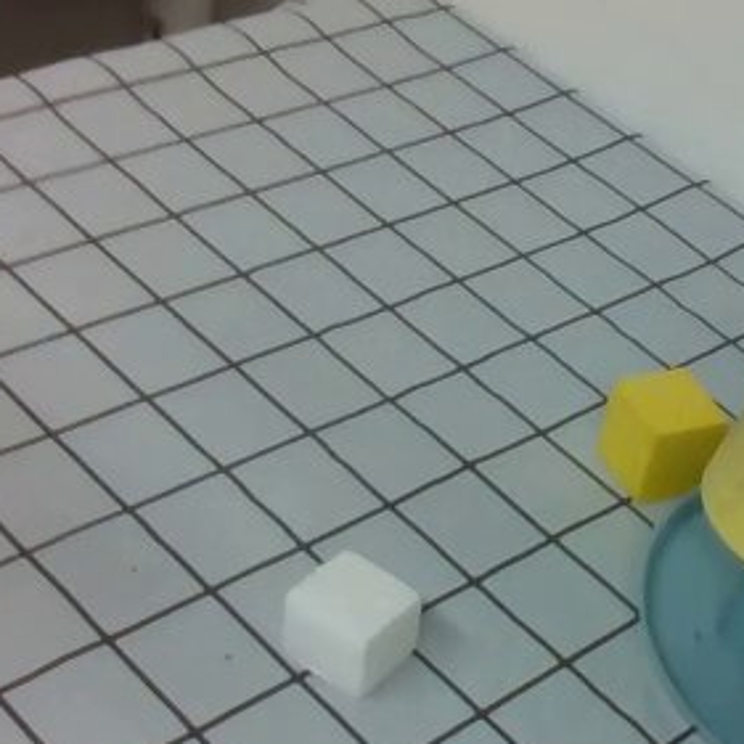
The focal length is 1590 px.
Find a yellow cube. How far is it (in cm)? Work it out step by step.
Position in the image: (663, 432)
Edge pixels: (609, 468), (708, 397)
Apparent size = sqrt((708 - 609)^2 + (468 - 397)^2) = 122 px
Physical size ≈ 4.7 cm
Depth = focal length * physical size / apparent size = 1590 * 4.7 / 122 = 61.3 cm
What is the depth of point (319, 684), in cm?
52.4
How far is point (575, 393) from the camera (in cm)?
65.9
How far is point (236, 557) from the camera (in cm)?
55.7
